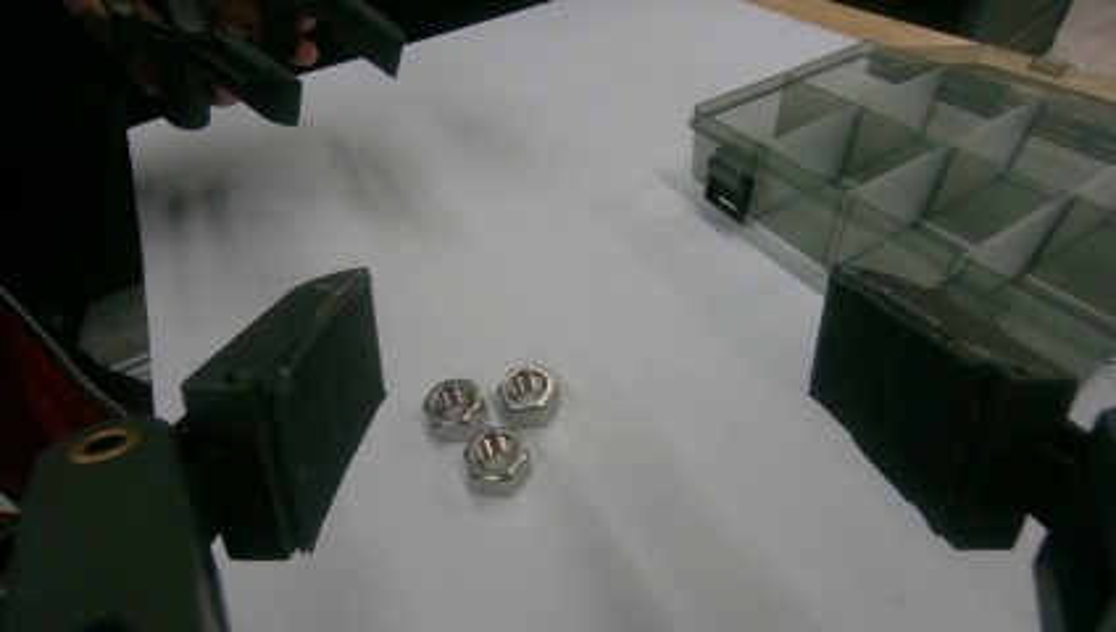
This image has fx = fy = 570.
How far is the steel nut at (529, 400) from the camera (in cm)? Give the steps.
Real size: about 2.2 cm
Edges: (529, 367), (529, 425)
Size in the image = 425 - 367 = 58 px
Distance from the camera = focal length * real size / size in the image = 570 * 2.2 / 58 = 21.6 cm
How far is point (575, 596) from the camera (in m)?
0.169
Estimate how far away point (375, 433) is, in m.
0.220
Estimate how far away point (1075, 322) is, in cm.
17.2
